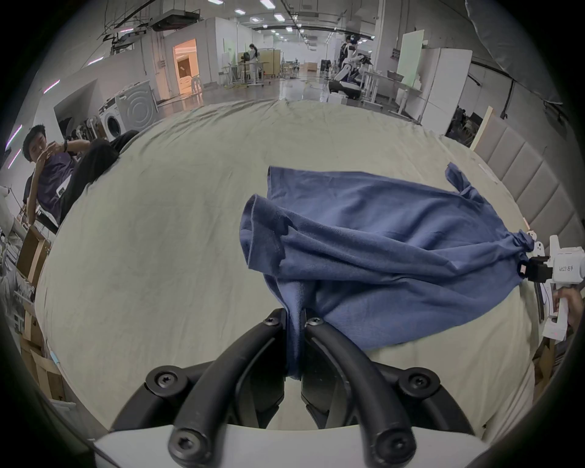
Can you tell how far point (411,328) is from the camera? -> 13.7 cm
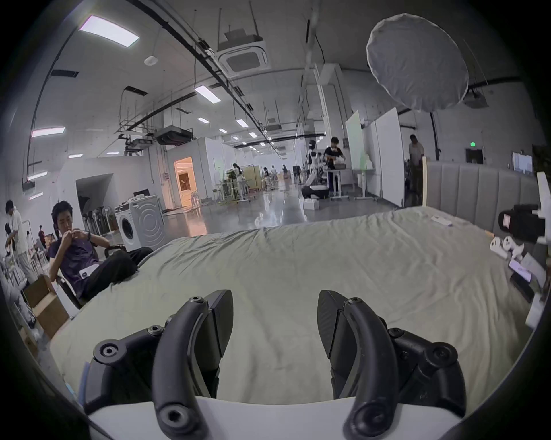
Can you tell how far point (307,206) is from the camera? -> 331.0 cm
